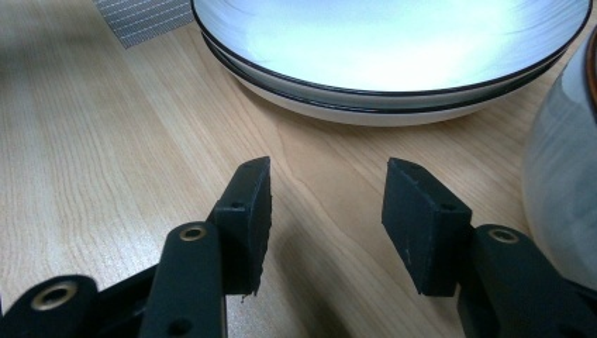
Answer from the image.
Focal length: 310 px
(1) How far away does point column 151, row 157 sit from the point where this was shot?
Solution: 0.143 m
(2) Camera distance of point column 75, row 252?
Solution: 0.118 m
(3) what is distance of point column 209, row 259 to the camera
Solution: 0.059 m
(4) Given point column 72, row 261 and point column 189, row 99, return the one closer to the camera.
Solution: Point column 72, row 261
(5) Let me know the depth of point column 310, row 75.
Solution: 0.154 m
